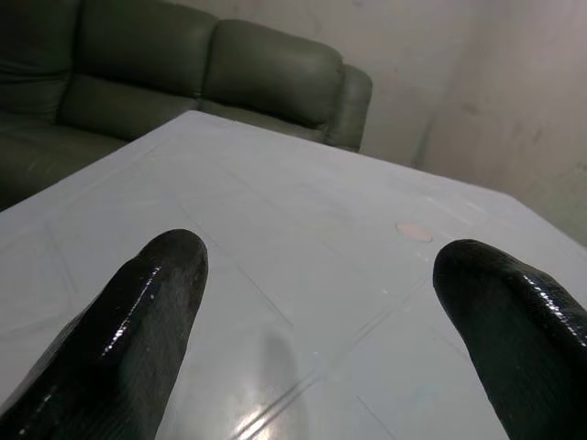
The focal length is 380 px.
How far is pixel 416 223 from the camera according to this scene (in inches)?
20.08

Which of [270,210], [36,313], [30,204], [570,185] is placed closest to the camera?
[36,313]

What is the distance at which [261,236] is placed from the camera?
13.78 inches

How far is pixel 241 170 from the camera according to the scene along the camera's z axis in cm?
50.6

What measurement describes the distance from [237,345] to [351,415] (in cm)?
7.4

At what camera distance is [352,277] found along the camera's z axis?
329mm

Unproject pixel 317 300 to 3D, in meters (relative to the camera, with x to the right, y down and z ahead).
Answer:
(0.014, 0.062, 0.283)

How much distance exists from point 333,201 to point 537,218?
19.00 inches

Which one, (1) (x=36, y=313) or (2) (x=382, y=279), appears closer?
(1) (x=36, y=313)

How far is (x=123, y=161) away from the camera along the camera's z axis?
1.373 ft

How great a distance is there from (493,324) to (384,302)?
235 mm

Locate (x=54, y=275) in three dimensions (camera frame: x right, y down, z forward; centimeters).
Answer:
(-15.0, 3.4, 22.5)

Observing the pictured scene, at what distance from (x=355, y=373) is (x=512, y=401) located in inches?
6.42

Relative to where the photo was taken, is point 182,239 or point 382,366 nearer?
point 182,239

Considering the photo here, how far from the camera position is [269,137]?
0.733 meters

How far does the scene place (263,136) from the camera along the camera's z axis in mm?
734

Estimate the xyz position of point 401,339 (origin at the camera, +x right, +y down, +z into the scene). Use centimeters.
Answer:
(7.4, 8.7, 26.6)

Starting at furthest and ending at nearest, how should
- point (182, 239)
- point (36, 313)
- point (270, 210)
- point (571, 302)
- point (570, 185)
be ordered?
1. point (570, 185)
2. point (270, 210)
3. point (36, 313)
4. point (182, 239)
5. point (571, 302)

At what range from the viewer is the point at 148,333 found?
0.065 m

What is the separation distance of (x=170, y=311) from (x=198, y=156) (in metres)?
0.464

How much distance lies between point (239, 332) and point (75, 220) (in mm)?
163

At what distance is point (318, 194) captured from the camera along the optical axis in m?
0.505
